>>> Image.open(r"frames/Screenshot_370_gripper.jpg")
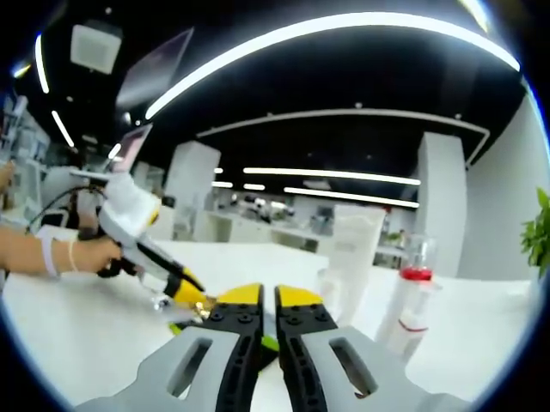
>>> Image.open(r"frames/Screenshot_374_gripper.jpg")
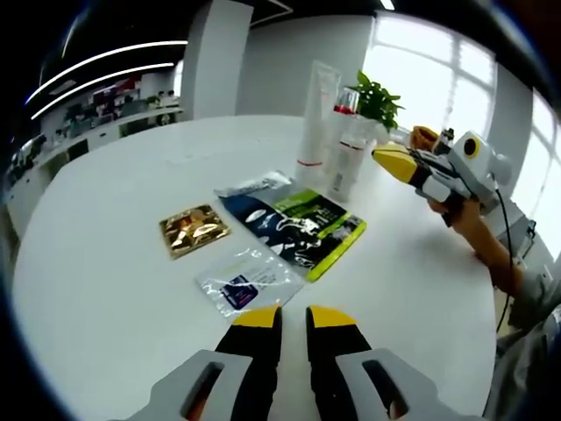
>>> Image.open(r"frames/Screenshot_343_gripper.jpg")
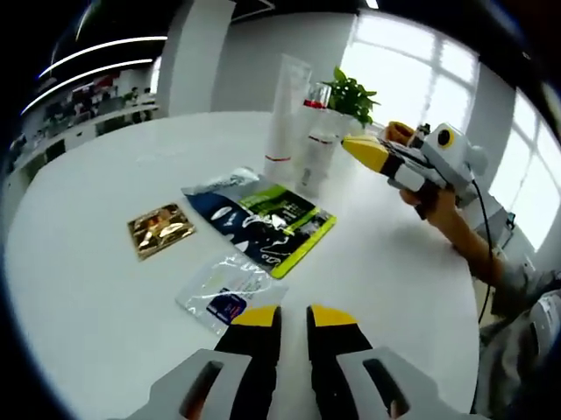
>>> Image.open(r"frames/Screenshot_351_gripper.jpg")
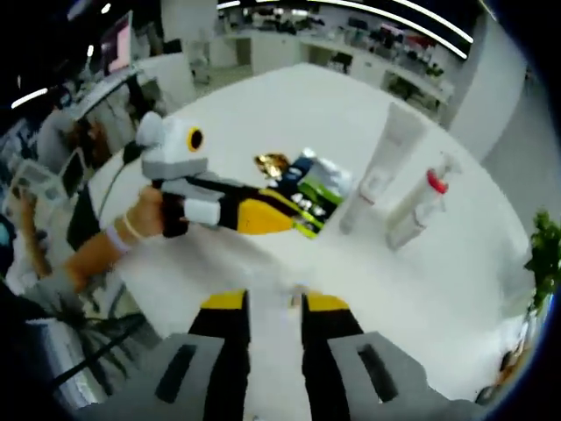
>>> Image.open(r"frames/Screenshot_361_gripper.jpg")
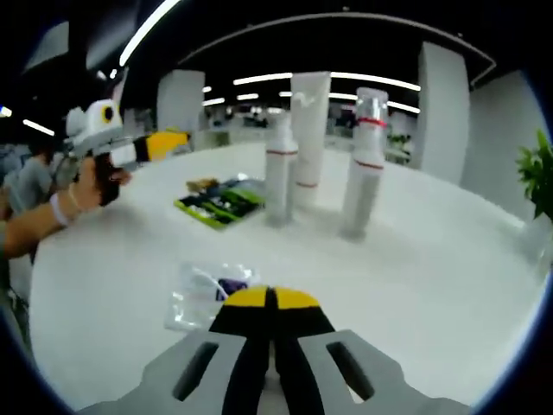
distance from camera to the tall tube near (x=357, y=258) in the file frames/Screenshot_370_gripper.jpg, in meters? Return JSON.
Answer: {"result_m": 0.17}
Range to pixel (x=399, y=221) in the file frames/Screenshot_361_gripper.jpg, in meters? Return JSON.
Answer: {"result_m": 0.23}
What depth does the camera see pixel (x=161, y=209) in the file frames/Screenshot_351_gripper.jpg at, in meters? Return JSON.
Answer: {"result_m": 0.18}
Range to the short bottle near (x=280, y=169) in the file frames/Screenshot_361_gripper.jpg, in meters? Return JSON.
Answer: {"result_m": 0.18}
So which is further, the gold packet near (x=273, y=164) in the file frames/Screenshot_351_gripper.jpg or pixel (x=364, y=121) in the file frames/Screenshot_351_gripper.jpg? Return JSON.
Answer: {"result": "pixel (x=364, y=121) in the file frames/Screenshot_351_gripper.jpg"}
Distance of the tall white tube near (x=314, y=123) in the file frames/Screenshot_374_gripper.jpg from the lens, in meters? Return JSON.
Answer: {"result_m": 0.23}
